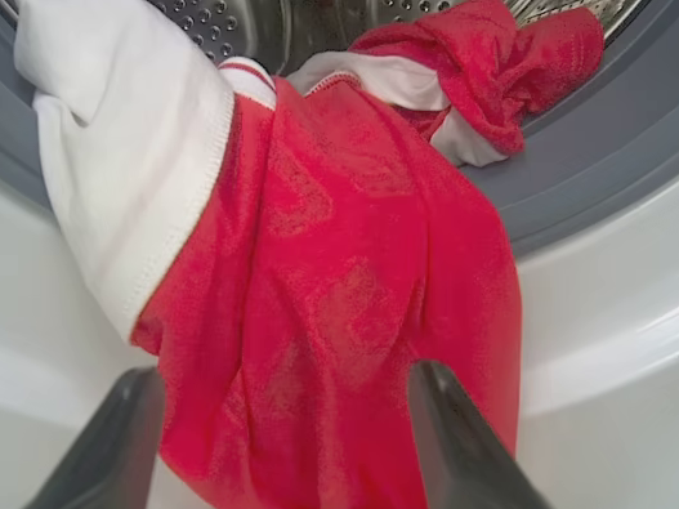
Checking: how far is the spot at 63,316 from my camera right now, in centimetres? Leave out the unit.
23

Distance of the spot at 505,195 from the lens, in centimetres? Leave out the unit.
24

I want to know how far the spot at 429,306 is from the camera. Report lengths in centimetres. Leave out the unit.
20

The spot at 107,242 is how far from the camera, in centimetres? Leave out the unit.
18

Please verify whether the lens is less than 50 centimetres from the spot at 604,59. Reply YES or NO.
YES

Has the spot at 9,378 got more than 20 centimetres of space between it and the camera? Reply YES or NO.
YES

